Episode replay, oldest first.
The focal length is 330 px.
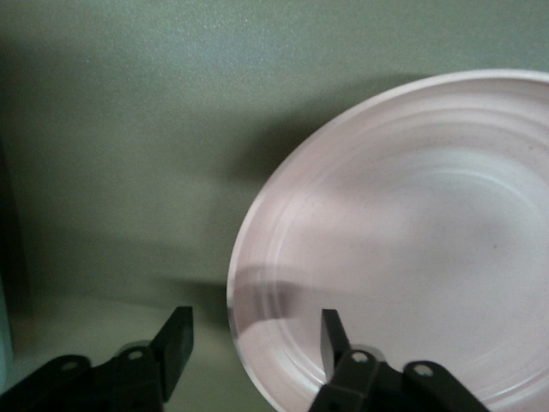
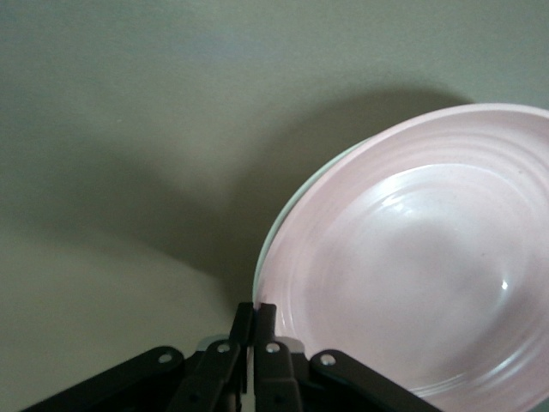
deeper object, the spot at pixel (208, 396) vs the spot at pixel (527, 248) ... The spot at pixel (527, 248).
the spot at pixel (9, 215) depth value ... 7 inches.
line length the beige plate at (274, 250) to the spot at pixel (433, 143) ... 3 inches.
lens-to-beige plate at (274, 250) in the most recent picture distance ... 6 inches.
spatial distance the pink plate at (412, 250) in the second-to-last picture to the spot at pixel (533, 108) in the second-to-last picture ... 3 inches.
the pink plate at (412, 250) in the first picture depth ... 6 inches.
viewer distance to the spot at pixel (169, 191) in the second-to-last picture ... 6 inches.
